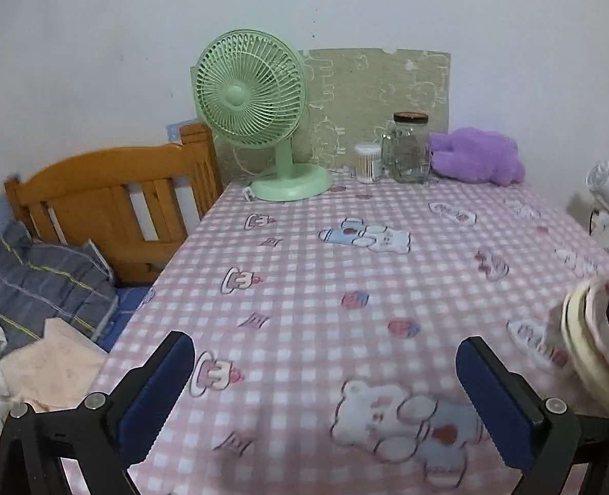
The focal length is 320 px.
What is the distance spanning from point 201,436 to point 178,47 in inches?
29.77

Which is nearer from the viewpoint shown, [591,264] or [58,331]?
[591,264]

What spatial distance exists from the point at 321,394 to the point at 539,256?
0.36 meters

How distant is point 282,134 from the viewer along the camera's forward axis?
0.51 meters

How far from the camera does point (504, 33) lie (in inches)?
19.14

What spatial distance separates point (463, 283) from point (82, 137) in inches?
39.34

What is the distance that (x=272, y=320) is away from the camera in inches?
13.00

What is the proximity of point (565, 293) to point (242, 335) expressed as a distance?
0.39 meters

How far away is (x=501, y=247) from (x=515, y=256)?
28mm

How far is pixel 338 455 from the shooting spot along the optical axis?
198 millimetres

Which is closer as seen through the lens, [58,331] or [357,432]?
[357,432]

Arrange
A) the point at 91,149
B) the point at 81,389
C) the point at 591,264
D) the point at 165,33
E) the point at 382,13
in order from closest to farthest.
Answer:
the point at 591,264 < the point at 81,389 < the point at 382,13 < the point at 165,33 < the point at 91,149

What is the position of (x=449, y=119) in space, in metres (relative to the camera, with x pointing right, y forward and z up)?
(0.330, 0.626, 0.295)

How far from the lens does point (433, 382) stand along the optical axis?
24.0cm

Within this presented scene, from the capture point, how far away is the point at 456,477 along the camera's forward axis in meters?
0.16

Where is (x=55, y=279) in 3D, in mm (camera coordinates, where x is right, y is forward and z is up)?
(-723, 700, -94)

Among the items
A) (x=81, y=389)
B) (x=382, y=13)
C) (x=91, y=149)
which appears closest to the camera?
(x=81, y=389)

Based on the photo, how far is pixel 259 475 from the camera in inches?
7.44

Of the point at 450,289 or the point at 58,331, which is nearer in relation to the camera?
the point at 450,289

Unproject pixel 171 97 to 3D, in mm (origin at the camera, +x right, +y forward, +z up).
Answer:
(-328, 657, 361)

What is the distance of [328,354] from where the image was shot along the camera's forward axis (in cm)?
28.5

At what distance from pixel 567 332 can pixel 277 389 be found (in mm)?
274

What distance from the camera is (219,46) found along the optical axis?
16.66 inches
